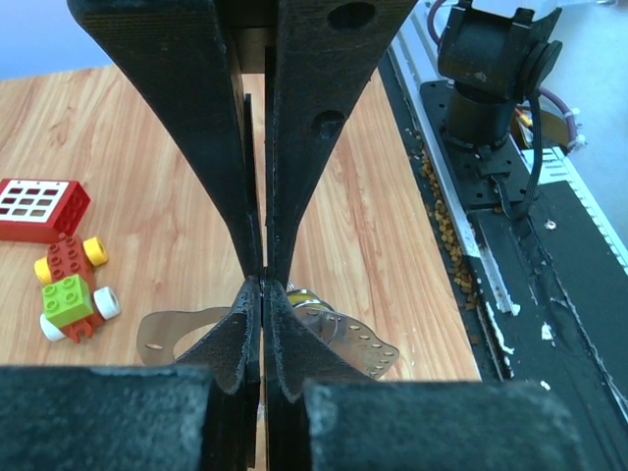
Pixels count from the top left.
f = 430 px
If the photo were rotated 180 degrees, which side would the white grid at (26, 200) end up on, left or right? right
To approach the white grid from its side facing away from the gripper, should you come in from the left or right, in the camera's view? left
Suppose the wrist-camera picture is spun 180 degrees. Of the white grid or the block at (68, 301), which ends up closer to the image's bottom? the white grid
